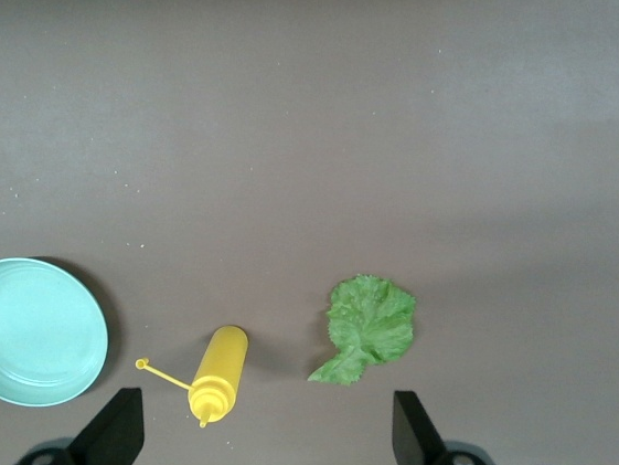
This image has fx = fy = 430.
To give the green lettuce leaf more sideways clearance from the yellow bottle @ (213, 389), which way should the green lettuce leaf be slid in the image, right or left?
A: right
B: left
A
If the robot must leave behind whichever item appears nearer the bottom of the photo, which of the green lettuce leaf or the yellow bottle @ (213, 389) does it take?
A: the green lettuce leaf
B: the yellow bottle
A
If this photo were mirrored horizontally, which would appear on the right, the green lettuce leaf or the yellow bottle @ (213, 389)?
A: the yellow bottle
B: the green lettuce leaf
A
